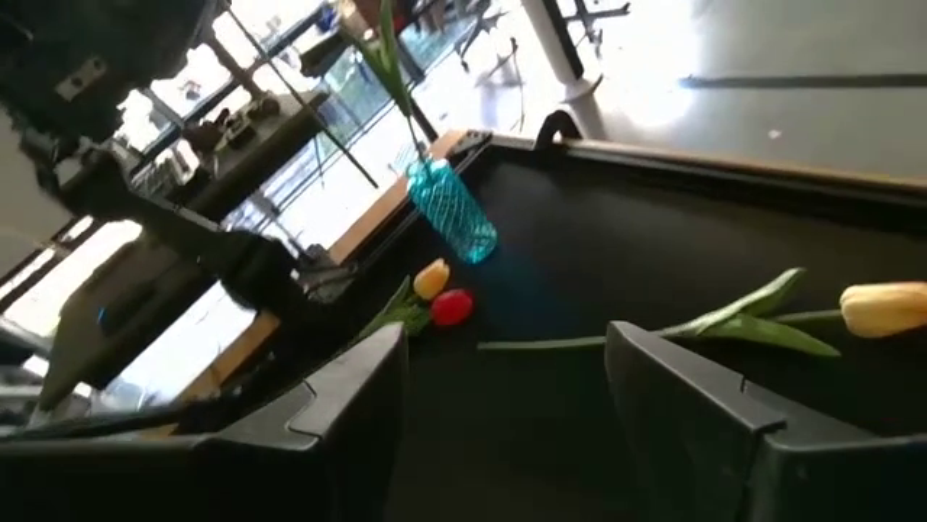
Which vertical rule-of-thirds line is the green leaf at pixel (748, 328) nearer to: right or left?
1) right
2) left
1)
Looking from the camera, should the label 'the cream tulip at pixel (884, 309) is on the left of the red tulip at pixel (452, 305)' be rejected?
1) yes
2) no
1)
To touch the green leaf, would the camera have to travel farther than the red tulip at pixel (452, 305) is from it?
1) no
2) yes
1)
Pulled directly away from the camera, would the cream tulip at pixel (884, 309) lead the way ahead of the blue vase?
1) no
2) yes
1)
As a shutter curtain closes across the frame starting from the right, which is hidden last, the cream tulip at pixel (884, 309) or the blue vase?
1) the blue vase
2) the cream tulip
1)
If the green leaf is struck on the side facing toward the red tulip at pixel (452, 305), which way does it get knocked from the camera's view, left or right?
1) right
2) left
1)
